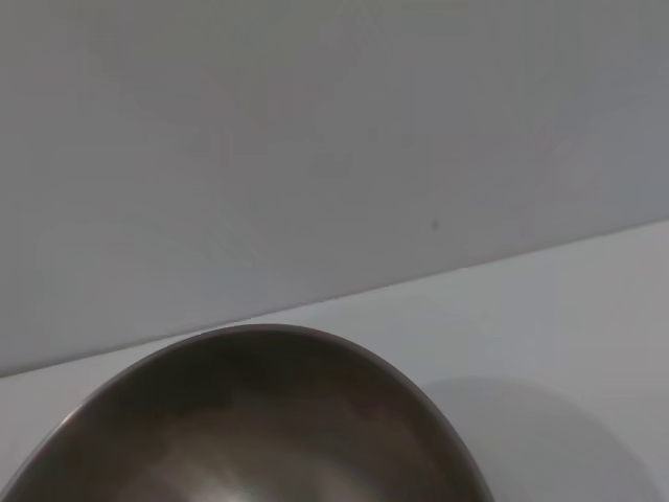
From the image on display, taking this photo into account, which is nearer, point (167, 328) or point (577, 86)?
point (577, 86)

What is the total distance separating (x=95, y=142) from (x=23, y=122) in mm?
37

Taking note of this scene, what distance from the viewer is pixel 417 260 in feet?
1.303

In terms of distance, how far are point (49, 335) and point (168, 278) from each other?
0.118 meters

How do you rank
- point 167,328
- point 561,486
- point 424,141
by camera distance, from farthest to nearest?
point 167,328
point 424,141
point 561,486

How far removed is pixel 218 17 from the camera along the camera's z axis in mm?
295

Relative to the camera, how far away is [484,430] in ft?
0.986

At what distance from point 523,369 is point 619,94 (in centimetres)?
14.5

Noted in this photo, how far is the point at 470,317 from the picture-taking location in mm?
362

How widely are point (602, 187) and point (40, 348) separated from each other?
407 millimetres

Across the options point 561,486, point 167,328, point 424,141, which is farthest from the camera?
point 167,328

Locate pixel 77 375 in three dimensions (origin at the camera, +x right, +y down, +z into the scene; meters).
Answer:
(-0.190, 0.089, 0.459)

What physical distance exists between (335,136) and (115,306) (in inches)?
8.28

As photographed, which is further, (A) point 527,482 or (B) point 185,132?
(B) point 185,132

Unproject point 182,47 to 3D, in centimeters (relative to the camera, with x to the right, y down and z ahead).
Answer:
(-7.7, -9.9, 30.9)

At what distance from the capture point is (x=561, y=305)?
0.345 m

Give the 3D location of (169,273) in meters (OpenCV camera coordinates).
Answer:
(-0.113, 0.014, 0.419)

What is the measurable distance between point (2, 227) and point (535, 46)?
328 mm

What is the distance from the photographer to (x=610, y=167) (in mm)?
344

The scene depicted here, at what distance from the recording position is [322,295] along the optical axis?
1.388 ft

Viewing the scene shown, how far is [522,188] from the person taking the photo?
1.163 ft

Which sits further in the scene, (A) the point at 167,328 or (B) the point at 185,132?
(A) the point at 167,328

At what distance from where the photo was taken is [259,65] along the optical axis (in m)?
0.315
